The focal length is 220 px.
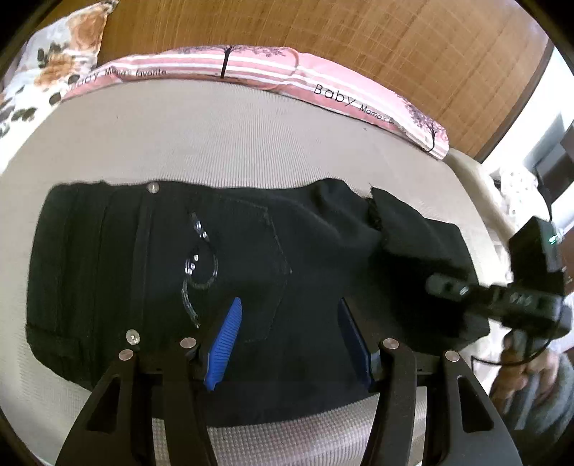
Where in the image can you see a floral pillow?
(54, 61)

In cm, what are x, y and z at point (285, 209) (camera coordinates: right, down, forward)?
(-0.3, -3.0, 20.0)

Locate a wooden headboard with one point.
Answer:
[358, 32]

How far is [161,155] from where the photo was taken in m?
0.22

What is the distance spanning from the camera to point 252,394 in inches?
5.07

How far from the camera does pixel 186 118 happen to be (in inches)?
10.66

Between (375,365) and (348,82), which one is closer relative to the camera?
(375,365)

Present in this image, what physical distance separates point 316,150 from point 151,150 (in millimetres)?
241

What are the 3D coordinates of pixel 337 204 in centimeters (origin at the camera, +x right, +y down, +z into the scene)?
(5.2, -4.0, 22.9)

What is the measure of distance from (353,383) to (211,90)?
19.23 inches

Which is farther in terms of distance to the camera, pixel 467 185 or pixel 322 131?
pixel 467 185

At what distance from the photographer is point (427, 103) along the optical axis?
0.53m

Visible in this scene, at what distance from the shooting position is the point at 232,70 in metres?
0.33

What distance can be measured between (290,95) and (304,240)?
0.37 m

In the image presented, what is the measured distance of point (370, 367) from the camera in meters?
0.07

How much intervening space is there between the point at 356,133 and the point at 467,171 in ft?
1.86

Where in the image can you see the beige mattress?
(251, 136)

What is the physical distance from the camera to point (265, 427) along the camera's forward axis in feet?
0.39

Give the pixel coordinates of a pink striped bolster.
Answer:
[251,68]

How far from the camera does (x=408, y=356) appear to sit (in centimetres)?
6.4

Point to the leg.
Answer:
(412,229)

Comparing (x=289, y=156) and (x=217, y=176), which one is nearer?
(x=217, y=176)
